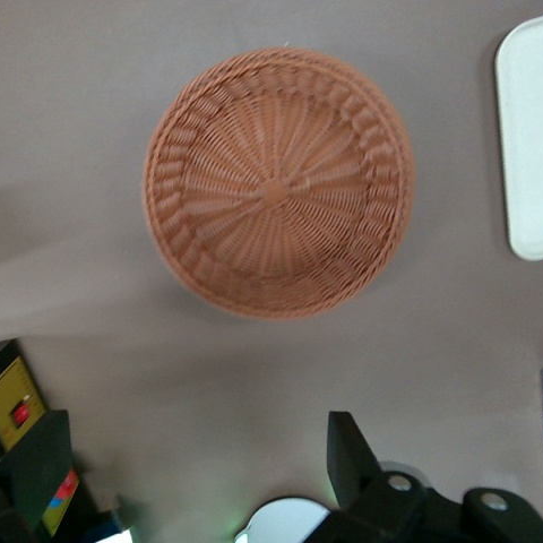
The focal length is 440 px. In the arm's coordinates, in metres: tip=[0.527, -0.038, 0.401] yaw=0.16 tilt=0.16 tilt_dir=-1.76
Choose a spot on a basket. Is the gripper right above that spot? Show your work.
Basket: at (278, 169)
Where the gripper would land: (240, 221)
Error right in the image ≈ 0.046 m
Error up in the image ≈ 0.063 m
Image right, in the arm's axes = (cos(yaw), sin(yaw)) = (cos(0.16), sin(0.16)) = (0.987, 0.159)
Image up, in the arm's axes = (-sin(yaw), cos(yaw)) = (-0.159, 0.987)
Move = error right × image right + error up × image up = 0.046 × (0.987, 0.159) + 0.063 × (-0.159, 0.987) = (0.035, 0.069) m
Goal = tip + move = (0.527, -0.038) + (0.035, 0.069) = (0.562, 0.031) m
Distance to move = √(0.035² + 0.069²) = 0.077 m
Lined up (within 0.02 m)? 0.077 ≥ 0.02, so no
